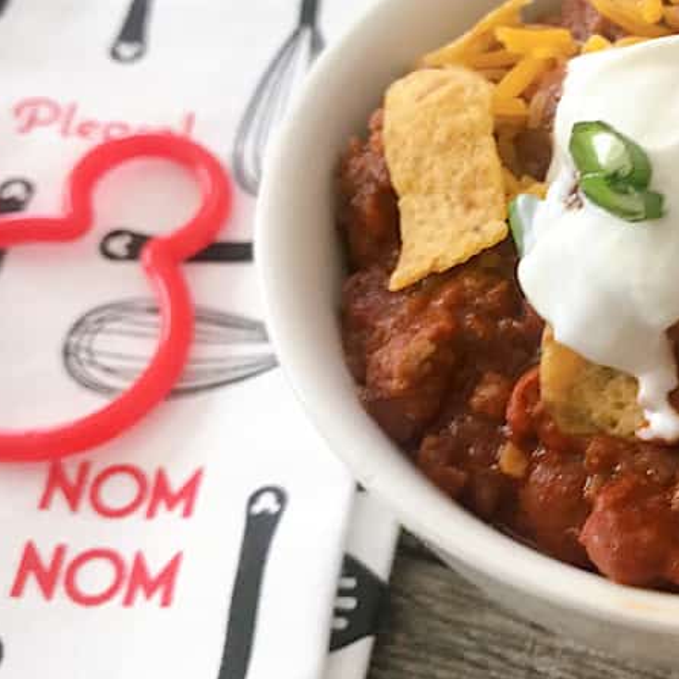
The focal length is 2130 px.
**point [189, 370] vs point [412, 363], which is further away**
point [189, 370]

**So how far away from us is point [144, 508] in this picture?**
33.1 cm

**How far from the camera would you say the frito corn chip near [441, 170] is?**
30.3 cm

**Depth estimate for point [189, 612], please.**
32.0 cm

**dist the frito corn chip near [441, 170] to point [144, 508]?**
7.6 cm

